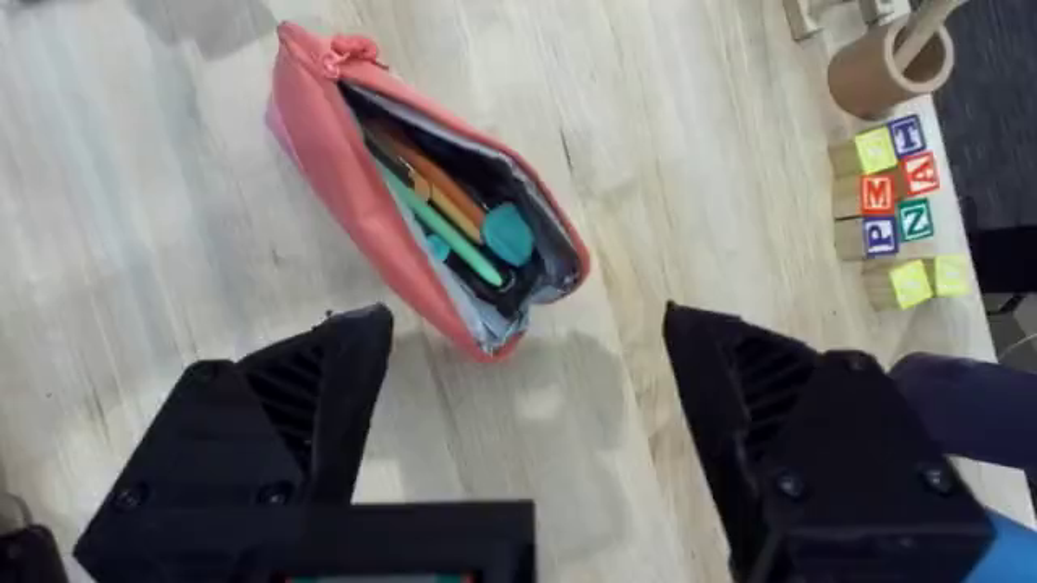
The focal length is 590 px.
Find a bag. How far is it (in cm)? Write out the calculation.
Location: (324, 162)
Edges: (279, 45), (538, 304)
Span in the image = √((538 − 279)² + (304 − 45)²) = 366 px
Actual span ≈ 20.9 cm
Distance = focal length × actual span ÷ span in the image = 590 × 20.9 ÷ 366 = 33.7 cm
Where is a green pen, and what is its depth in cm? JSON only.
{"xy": [459, 240], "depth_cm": 37.3}
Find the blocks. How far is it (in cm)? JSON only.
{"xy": [900, 211], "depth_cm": 44.4}
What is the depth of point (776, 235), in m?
0.458
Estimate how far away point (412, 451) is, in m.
0.403
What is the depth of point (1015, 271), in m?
1.292
